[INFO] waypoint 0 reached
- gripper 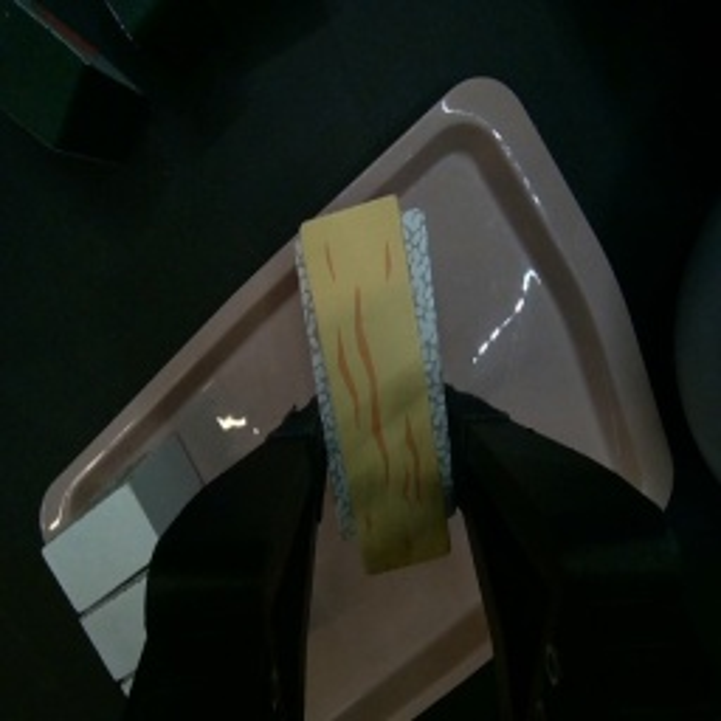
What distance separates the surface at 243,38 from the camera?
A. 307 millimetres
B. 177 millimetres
B.
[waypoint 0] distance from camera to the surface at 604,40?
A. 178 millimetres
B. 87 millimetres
A.
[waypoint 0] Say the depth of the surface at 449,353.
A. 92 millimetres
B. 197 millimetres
B.
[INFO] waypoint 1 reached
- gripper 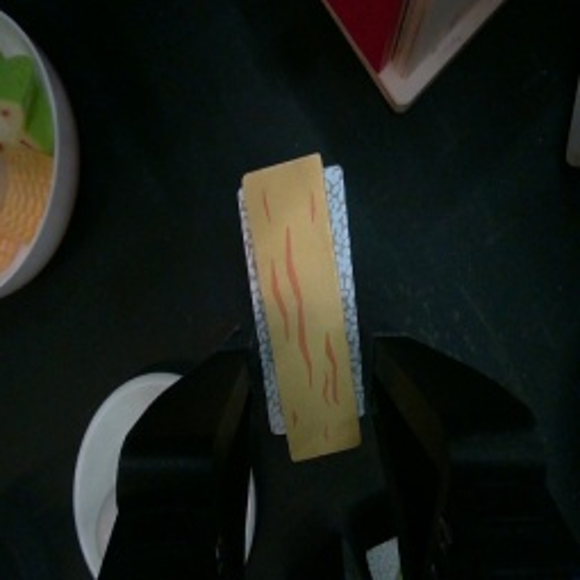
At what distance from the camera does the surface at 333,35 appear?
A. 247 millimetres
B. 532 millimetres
A.
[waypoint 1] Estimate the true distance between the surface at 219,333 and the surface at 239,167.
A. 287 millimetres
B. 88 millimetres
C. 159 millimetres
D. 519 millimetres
B.
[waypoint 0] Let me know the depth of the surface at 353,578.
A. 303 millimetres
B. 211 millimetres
B.
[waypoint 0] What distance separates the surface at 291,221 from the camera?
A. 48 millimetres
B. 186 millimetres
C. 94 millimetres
B.
